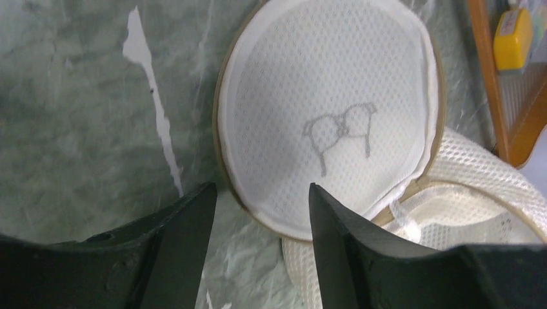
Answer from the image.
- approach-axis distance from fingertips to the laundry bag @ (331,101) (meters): 0.05
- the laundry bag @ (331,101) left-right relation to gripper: right
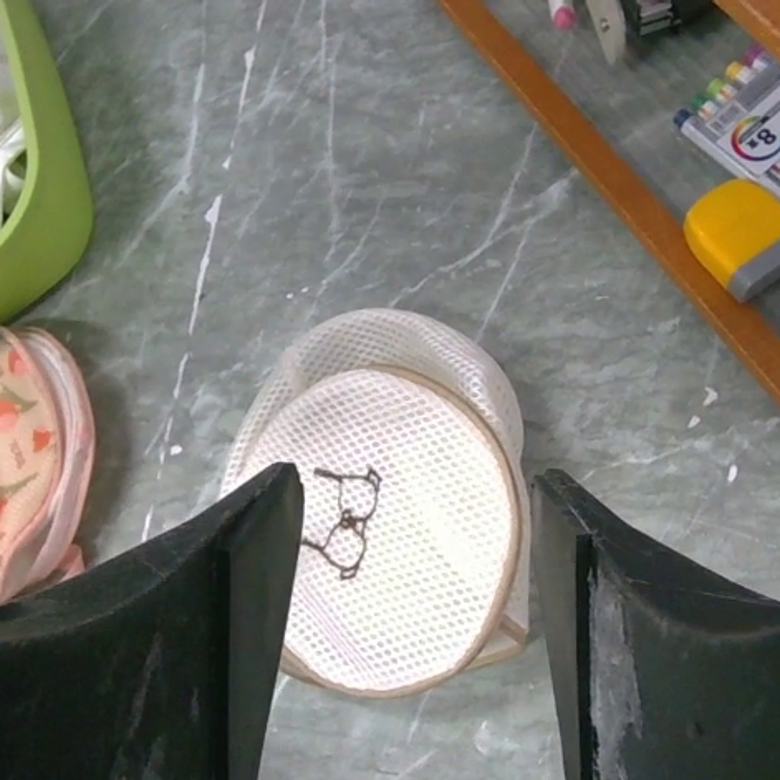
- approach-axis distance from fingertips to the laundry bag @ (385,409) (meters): 0.14
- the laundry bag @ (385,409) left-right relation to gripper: left
